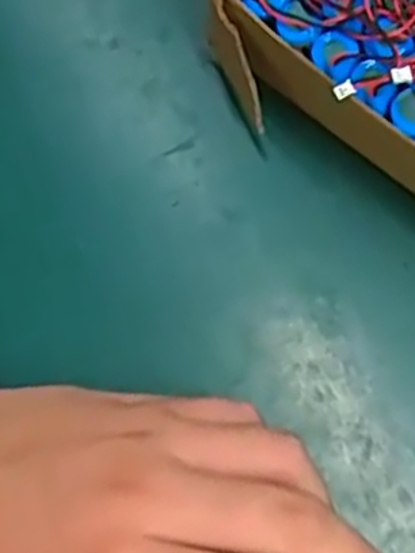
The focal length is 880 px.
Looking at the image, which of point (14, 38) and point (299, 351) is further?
point (14, 38)

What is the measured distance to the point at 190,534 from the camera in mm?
289

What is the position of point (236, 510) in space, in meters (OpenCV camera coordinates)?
(0.009, 0.073, 0.293)

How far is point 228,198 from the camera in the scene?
0.390 meters

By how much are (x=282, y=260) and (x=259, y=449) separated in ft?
0.310

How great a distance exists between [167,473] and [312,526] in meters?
0.050

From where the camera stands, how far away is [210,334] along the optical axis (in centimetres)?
37.1

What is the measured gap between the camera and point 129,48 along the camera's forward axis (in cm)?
41.0

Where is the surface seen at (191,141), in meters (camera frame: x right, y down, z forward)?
(-0.007, -0.061, 0.395)

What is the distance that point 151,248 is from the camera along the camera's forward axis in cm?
38.1

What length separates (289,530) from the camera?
29.0cm

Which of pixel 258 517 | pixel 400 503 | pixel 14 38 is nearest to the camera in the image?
pixel 258 517

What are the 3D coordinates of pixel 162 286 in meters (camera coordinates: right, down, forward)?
(-0.019, 0.004, 0.378)

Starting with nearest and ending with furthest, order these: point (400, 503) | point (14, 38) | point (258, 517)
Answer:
point (258, 517)
point (400, 503)
point (14, 38)

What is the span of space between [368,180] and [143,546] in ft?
0.598

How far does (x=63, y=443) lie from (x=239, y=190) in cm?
13.8

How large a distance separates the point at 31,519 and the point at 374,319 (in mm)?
159

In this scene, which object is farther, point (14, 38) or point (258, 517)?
point (14, 38)

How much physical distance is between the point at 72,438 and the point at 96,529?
3.8 cm

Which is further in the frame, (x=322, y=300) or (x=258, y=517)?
(x=322, y=300)

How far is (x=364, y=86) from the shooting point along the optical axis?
1.039 feet

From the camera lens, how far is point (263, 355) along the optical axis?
36.7 cm

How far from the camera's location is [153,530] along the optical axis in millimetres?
288
